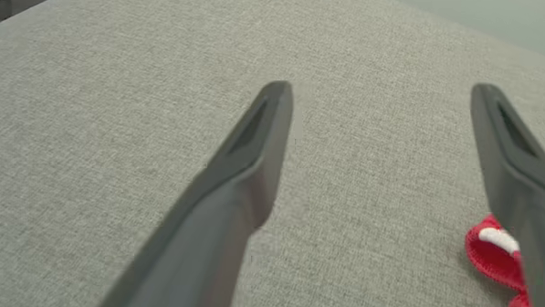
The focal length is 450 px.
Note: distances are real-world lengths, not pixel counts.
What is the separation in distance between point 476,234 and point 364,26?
0.695ft

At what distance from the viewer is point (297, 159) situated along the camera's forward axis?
0.255m

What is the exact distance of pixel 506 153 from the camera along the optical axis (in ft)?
0.258

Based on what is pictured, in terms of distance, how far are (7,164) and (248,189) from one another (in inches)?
8.01

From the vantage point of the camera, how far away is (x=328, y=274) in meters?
0.214

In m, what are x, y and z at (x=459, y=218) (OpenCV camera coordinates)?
(0.100, 0.036, 0.235)

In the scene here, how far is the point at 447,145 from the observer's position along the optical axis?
0.885 feet

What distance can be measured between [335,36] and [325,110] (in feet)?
0.301

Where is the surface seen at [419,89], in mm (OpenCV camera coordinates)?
(104, -44, 307)

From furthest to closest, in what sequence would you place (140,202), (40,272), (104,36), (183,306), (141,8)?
(141,8), (104,36), (140,202), (40,272), (183,306)

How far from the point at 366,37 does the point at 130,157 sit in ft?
0.657

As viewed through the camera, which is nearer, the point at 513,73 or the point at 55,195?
the point at 55,195

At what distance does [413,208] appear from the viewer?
238mm

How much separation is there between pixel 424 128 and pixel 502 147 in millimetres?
208

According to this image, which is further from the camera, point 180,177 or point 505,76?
point 505,76

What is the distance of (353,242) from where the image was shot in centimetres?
22.4

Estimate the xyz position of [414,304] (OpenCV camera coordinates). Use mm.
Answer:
(64, 68, 206)

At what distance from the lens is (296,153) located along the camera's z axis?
25.7 cm

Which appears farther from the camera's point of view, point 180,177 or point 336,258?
point 180,177

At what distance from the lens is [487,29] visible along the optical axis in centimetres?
67.4

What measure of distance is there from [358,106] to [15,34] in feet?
0.775

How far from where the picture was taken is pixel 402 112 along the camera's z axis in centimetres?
28.8

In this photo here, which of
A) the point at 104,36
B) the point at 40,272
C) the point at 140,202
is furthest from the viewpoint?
the point at 104,36
